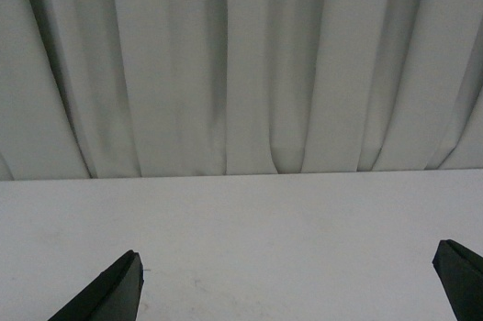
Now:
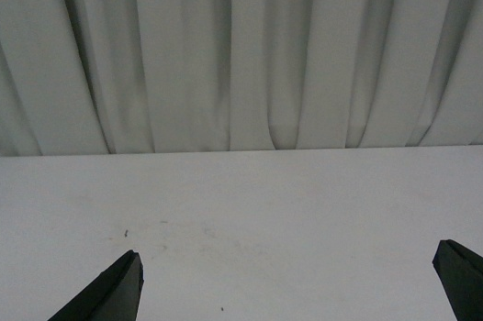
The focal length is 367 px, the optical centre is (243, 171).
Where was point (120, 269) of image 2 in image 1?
on the gripper
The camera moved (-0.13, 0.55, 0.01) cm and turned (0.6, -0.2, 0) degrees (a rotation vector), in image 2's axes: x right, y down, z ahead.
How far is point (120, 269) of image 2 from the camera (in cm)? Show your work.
Same point in image 1: it moves with the camera, so can't triangulate
Depth ≈ 9.1 cm
